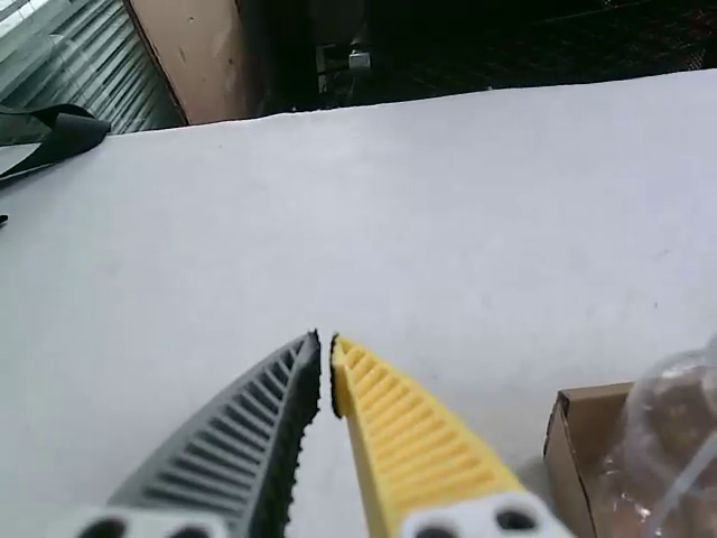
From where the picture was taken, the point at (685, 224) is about 10.8 inches away.
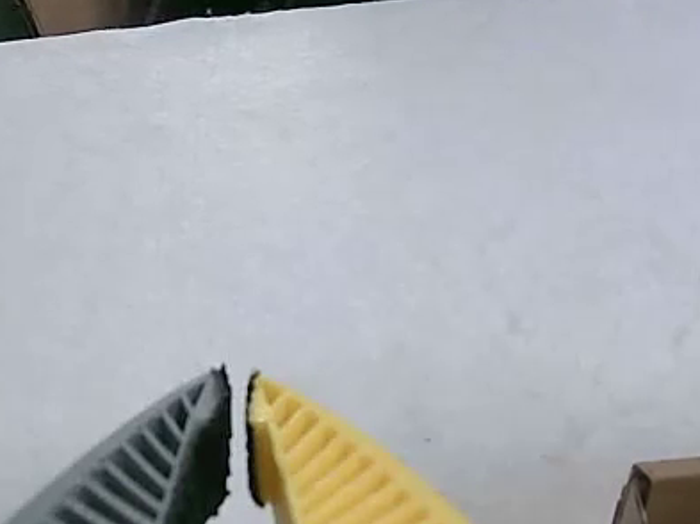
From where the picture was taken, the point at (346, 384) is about 10.4 inches away.
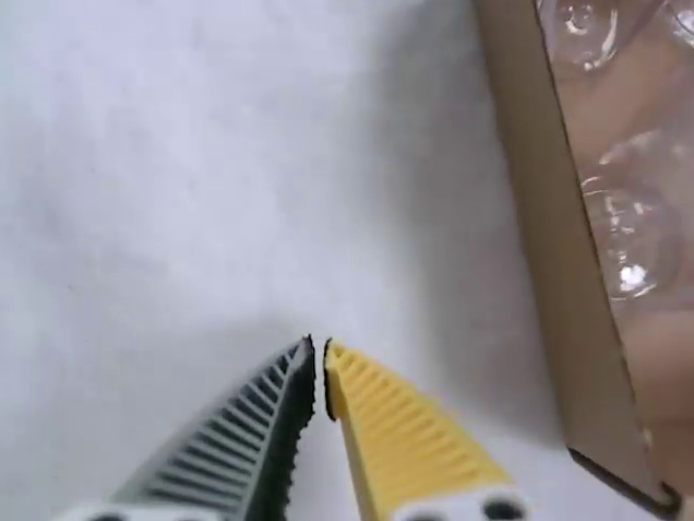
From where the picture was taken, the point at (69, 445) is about 7.1 inches away.
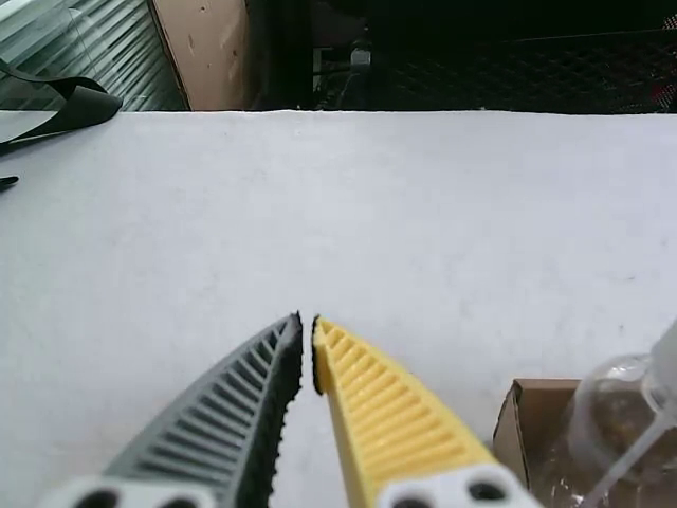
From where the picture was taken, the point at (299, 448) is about 8.9 inches away.
